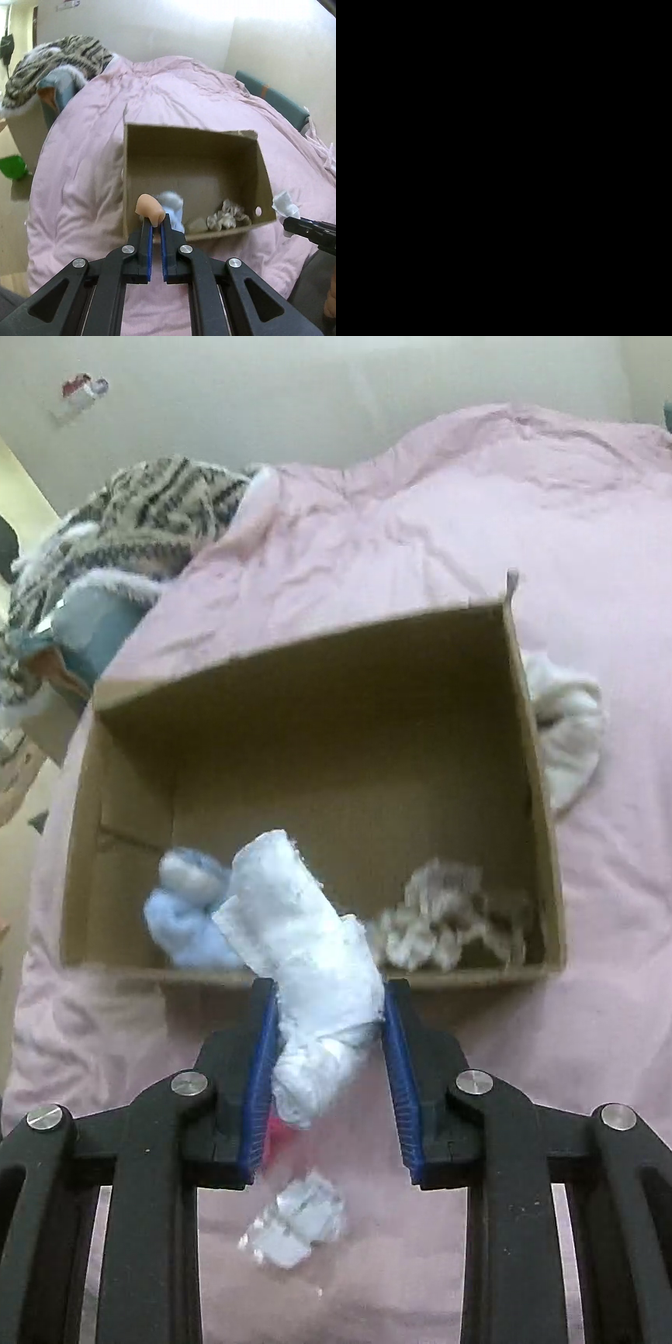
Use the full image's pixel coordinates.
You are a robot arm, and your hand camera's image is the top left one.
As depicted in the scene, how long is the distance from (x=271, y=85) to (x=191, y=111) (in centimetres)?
110.4

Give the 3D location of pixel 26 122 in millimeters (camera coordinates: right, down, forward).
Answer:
(-658, -228, 507)

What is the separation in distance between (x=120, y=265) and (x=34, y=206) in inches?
12.87

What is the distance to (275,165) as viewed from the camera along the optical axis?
0.515 m

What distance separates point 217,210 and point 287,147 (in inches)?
25.63

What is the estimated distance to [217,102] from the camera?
94.2cm

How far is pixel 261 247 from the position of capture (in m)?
0.276

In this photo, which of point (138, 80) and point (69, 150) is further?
point (138, 80)

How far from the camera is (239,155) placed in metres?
0.373

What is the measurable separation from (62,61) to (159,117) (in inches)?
18.54

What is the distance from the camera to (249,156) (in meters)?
0.341

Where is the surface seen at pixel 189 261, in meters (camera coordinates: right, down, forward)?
(0.011, 0.044, 0.066)

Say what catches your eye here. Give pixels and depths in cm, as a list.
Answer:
- peach squishy (148, 208): 11.2 cm

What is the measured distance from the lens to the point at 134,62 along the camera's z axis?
4.374ft

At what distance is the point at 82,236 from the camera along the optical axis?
0.242 metres

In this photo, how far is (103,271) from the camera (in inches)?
2.10

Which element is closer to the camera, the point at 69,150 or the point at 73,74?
the point at 69,150

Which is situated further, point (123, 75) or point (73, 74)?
point (123, 75)
